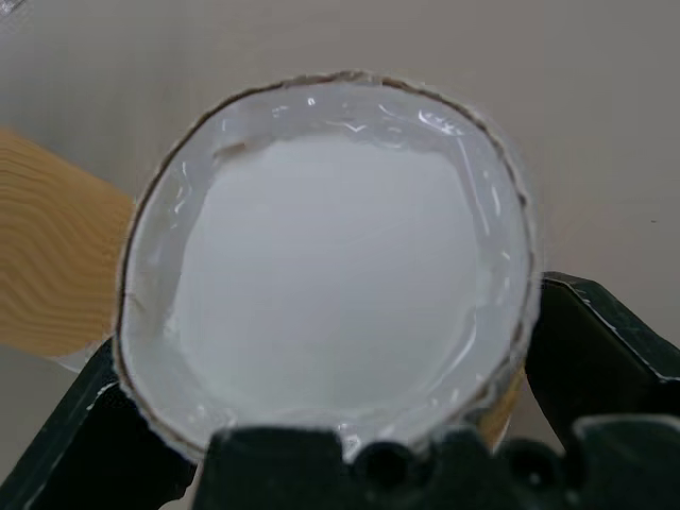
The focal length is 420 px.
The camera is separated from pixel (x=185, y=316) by 68 millimetres.
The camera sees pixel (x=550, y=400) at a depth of 77 millimetres.
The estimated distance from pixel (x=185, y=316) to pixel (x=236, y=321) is 9 millimetres.
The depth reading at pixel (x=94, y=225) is 134 millimetres.
